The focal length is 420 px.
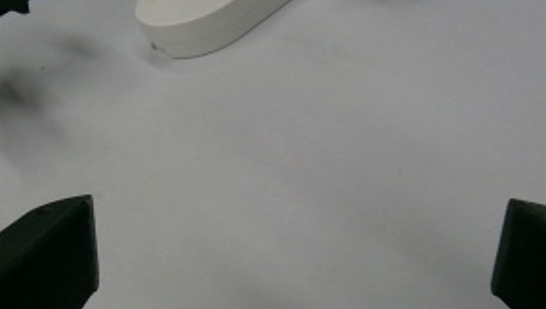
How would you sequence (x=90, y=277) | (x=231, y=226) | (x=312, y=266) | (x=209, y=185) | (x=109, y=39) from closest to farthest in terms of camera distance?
(x=90, y=277) → (x=312, y=266) → (x=231, y=226) → (x=209, y=185) → (x=109, y=39)

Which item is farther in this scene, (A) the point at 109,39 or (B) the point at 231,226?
(A) the point at 109,39

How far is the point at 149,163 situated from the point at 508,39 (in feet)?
0.730

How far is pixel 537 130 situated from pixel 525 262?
0.465 ft

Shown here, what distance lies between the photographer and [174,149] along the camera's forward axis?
255 millimetres

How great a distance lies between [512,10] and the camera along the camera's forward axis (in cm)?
26.4

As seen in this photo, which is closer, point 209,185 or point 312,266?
point 312,266

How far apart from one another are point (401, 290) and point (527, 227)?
0.298 feet

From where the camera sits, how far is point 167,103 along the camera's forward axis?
29.1 centimetres

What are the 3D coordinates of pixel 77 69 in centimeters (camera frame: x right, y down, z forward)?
(-17.3, -7.5, 36.0)

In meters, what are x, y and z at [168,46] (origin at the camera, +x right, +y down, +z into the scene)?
(-0.080, -0.082, 0.319)

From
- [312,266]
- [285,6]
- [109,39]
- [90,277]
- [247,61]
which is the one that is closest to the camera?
[90,277]

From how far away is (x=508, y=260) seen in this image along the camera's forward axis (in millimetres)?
87

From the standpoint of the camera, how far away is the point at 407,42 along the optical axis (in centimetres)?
26.9

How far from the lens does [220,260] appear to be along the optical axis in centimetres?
19.3

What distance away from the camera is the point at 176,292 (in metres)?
0.187

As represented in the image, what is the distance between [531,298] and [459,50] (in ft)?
0.657

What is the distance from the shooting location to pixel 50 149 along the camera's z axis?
28.8cm

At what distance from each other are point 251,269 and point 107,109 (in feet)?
0.606

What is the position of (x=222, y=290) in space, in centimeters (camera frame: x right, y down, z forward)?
(-2.3, 6.1, 18.2)

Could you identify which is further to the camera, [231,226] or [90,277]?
[231,226]

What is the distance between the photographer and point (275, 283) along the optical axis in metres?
0.179

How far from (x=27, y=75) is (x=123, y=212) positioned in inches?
9.10
